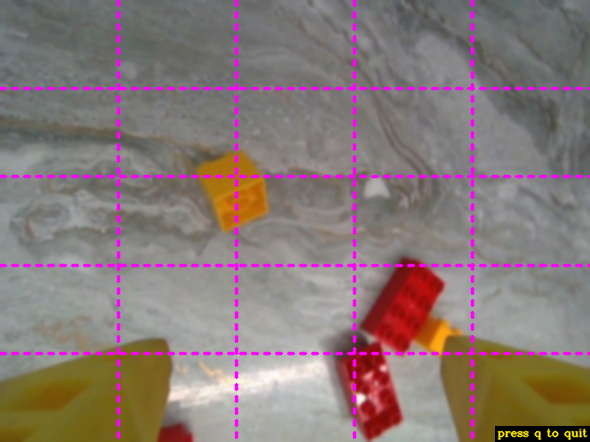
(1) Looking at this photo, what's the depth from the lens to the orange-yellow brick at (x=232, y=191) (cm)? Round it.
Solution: 20
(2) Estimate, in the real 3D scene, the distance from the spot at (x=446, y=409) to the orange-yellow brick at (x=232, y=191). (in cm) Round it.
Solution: 25
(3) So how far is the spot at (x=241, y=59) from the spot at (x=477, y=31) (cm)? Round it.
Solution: 20
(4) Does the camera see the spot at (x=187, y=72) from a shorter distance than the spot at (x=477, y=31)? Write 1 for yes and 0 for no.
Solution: 1
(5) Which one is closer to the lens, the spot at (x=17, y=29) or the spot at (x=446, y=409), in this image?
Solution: spot at (x=17, y=29)
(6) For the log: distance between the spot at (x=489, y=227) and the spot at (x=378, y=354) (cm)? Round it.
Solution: 15
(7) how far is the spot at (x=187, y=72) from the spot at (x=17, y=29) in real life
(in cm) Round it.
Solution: 9
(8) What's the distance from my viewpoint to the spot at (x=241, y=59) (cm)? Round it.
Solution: 23
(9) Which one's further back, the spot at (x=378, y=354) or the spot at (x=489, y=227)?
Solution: spot at (x=489, y=227)
